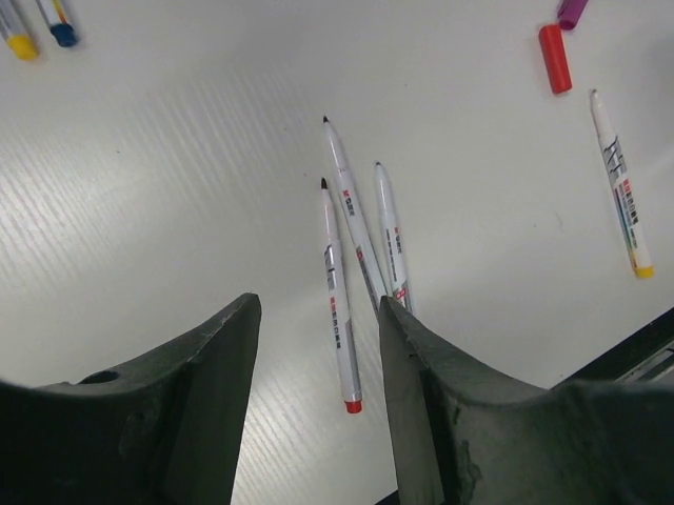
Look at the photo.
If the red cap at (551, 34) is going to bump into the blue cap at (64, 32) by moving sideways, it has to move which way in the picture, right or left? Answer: Left
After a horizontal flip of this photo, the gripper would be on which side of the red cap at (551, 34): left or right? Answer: Right
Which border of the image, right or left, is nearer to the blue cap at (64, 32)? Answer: Left
